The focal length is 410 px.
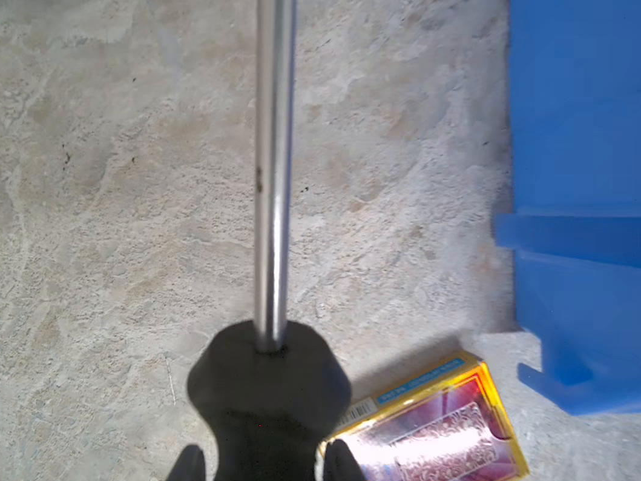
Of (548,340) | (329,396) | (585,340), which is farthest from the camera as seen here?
(548,340)

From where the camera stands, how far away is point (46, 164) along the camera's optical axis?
0.188 metres

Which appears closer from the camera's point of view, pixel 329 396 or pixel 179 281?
pixel 329 396

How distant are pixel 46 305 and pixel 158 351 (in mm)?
61

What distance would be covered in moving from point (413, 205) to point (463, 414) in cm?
9.7

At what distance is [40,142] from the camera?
18.7cm

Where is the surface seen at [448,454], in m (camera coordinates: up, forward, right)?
(-0.095, 0.208, 0.059)

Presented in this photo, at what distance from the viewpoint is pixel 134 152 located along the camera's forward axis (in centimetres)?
19.4

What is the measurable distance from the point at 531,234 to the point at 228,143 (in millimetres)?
143

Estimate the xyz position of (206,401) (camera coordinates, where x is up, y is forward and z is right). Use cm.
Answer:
(-2.5, 6.6, -1.9)

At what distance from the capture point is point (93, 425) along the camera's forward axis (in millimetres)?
203

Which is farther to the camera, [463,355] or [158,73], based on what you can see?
[463,355]

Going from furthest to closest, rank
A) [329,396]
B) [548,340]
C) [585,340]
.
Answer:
[548,340]
[585,340]
[329,396]

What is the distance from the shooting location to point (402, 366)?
22.1 cm

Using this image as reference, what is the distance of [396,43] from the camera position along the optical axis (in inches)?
8.14

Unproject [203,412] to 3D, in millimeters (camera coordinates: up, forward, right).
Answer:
(-27, 68, -20)

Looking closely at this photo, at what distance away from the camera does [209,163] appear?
199mm

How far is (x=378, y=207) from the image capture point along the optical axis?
212mm

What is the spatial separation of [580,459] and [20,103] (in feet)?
1.110

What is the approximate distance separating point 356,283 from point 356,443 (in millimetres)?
71

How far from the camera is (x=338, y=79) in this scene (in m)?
0.204

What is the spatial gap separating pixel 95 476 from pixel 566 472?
9.81 inches
